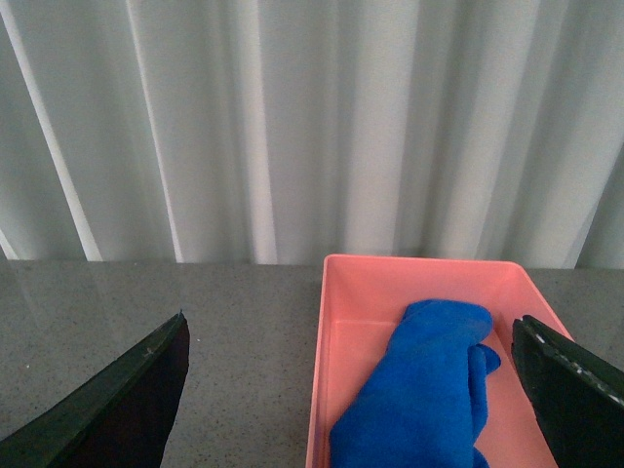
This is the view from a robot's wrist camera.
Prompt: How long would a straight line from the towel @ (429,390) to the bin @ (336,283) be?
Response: about 185 mm

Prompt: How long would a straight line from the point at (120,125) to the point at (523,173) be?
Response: about 640 mm

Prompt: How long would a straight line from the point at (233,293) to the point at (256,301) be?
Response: about 43 mm

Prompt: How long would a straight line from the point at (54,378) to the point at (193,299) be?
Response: about 200 mm

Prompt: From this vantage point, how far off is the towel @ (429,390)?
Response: about 379 mm

